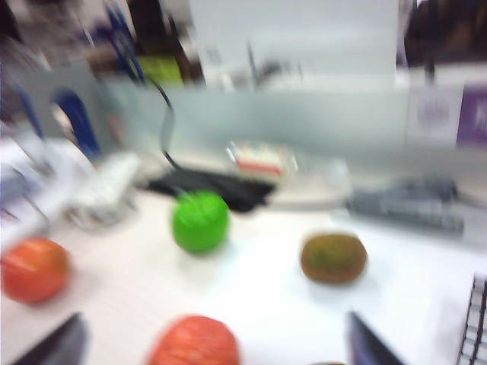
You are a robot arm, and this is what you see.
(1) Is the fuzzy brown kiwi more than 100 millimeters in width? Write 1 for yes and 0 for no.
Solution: 0
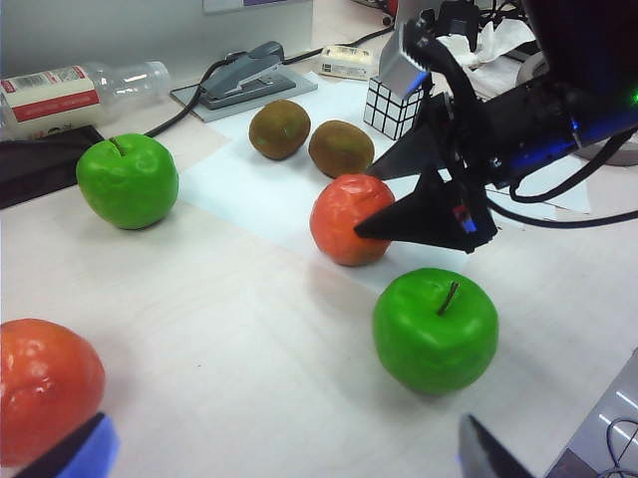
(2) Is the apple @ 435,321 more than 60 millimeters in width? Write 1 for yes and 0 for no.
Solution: 1
